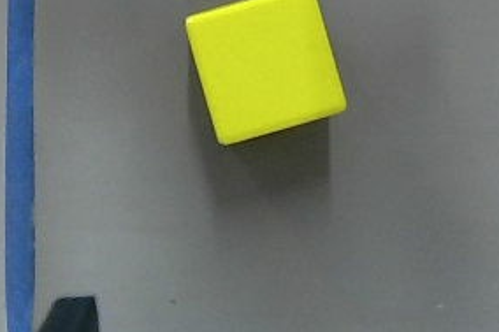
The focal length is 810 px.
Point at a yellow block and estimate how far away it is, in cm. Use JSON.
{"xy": [260, 50], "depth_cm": 29.5}
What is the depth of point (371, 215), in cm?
34.0
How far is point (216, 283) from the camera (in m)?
0.335
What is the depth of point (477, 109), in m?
0.344
